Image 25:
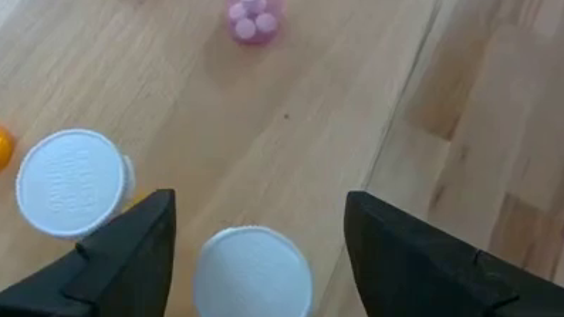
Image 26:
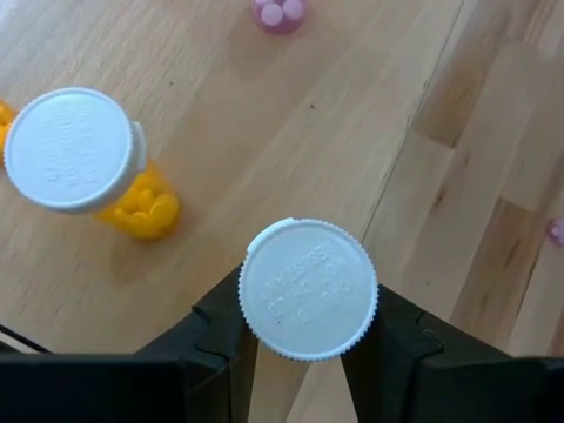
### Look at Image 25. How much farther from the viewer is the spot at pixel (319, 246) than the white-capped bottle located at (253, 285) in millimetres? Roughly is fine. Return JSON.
{"estimate_mm": 72}

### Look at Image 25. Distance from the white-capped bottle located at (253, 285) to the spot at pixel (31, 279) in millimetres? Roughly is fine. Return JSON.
{"estimate_mm": 49}

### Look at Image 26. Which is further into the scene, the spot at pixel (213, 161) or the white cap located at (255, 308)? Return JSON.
{"estimate": "spot at pixel (213, 161)"}

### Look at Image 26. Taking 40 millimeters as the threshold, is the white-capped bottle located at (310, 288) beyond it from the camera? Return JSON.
{"estimate": true}

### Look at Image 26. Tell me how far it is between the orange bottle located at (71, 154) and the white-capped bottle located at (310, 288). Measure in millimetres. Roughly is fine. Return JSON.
{"estimate_mm": 55}

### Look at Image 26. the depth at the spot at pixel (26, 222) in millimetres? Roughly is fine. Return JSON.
{"estimate_mm": 133}

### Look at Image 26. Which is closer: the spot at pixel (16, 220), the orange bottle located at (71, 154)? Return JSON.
{"estimate": "orange bottle located at (71, 154)"}

